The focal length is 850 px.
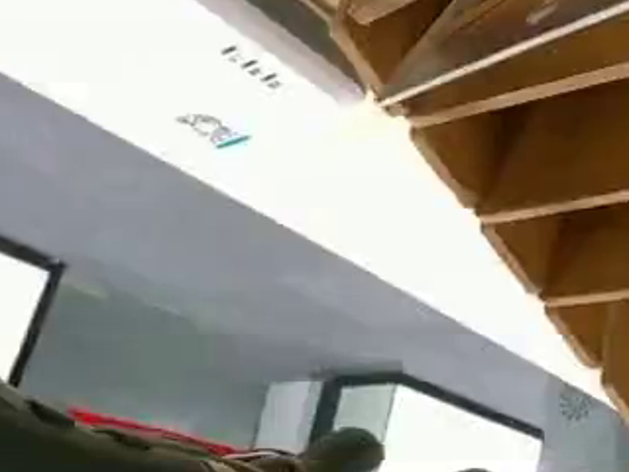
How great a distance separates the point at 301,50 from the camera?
26.6 centimetres

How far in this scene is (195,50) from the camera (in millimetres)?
277

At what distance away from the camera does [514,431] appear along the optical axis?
384.0cm

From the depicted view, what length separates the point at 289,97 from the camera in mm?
291

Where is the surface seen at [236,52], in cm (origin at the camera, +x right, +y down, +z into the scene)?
(-2.2, -5.6, 27.2)

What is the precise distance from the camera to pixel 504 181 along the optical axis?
17.1 cm

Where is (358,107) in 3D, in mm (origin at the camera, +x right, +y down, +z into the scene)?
(16, -43, 291)

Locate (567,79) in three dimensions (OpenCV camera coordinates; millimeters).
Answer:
(42, -26, 139)

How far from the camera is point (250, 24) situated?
0.259m

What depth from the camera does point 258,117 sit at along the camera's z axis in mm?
311

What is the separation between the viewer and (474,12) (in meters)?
0.118

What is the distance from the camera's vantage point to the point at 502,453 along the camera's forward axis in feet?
12.404
